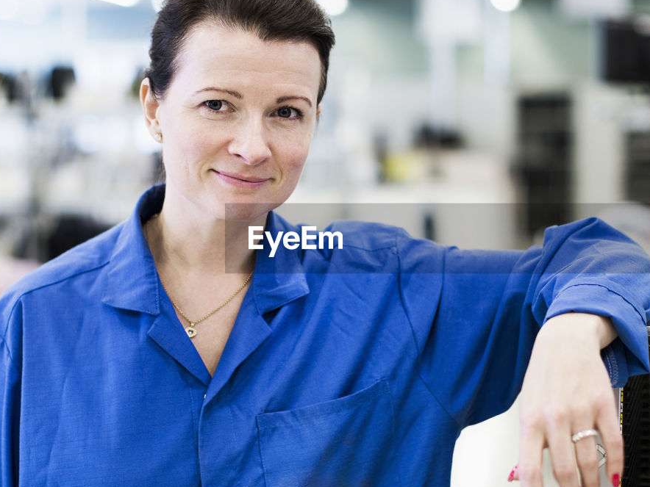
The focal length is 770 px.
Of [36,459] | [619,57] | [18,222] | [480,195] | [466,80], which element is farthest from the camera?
[466,80]

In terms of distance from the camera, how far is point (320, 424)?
3.51 feet

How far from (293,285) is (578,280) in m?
0.42

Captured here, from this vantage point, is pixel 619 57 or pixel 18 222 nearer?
pixel 619 57

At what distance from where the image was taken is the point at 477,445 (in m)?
1.94

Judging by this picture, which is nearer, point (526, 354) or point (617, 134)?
point (526, 354)

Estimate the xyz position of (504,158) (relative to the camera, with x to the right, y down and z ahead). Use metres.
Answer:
(1.56, -0.74, 6.66)

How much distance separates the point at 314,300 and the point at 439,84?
7.15m

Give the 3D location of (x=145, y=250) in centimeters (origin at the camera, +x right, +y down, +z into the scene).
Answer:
(-27, 1, 116)

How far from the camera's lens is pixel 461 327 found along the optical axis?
1126mm

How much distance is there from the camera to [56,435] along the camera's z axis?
106cm

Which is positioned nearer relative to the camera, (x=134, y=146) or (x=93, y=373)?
(x=93, y=373)

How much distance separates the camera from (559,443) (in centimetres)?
78

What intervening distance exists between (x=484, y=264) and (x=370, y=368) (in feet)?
0.75

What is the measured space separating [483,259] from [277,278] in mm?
310

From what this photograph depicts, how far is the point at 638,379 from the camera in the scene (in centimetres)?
99

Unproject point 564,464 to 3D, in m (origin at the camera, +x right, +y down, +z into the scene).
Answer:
(0.24, 0.22, 0.77)

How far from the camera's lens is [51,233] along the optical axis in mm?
4643

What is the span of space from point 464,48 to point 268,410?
1343cm

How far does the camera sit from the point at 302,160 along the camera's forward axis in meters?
1.11

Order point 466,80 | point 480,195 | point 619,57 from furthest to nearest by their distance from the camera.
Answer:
point 466,80, point 480,195, point 619,57

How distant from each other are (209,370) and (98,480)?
0.20 m

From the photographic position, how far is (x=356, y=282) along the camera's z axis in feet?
3.85
